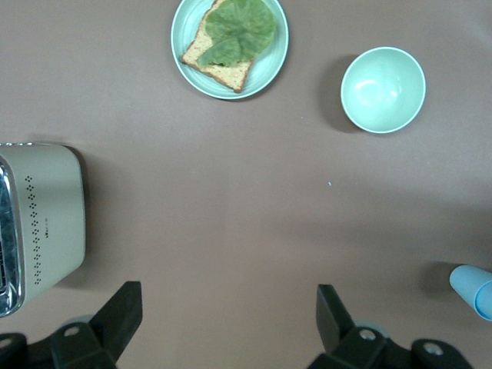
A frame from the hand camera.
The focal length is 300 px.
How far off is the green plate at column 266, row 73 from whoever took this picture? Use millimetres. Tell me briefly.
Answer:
That's 522mm.
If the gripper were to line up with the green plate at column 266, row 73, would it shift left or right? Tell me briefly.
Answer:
Going by the photo, right.
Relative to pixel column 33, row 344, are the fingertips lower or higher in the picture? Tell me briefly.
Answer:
The fingertips are higher in the picture.
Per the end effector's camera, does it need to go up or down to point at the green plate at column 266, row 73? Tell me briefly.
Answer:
Up, toward the green plate at column 266, row 73.
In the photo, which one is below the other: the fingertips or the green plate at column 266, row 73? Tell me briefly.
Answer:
In the photo, the fingertips are below the green plate at column 266, row 73.
